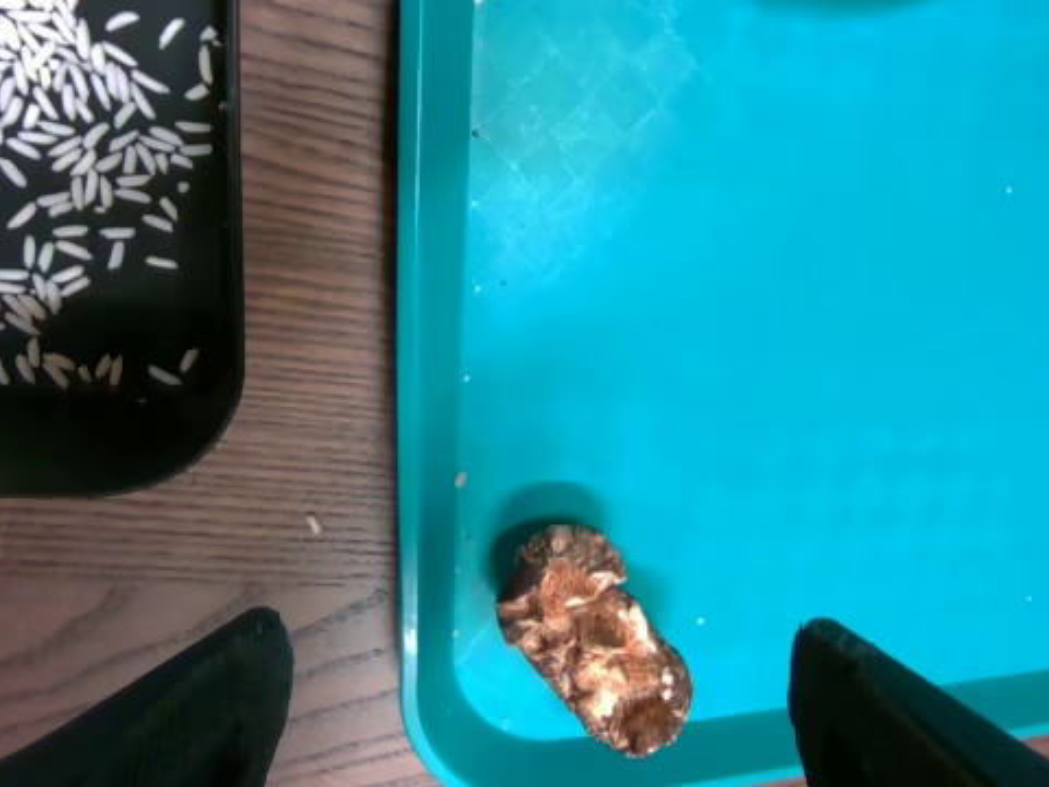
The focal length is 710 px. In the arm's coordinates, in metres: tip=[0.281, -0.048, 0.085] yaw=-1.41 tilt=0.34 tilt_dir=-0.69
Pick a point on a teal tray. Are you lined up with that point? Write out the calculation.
Teal tray: at (820, 237)
Spot straight below the gripper: (450, 449)
Error right in the picture ≈ 0.103 m
Error up in the picture ≈ 0.053 m
Picture right, in the arm's axes = (cos(yaw), sin(yaw)) = (cos(-1.41), sin(-1.41)) = (0.160, -0.987)
Picture up, in the arm's axes = (-sin(yaw), cos(yaw)) = (0.987, 0.160)
Move = error right · picture right + error up · picture up = 0.103 · (0.160, -0.987) + 0.053 · (0.987, 0.160) = (0.069, -0.093) m
Target = tip + move = (0.281, -0.048) + (0.069, -0.093) = (0.350, -0.141) m
Distance to move = √(0.069² + (-0.093)²) = 0.116 m
Lined up (within 0.02 m)? 0.116 ≥ 0.02, so no
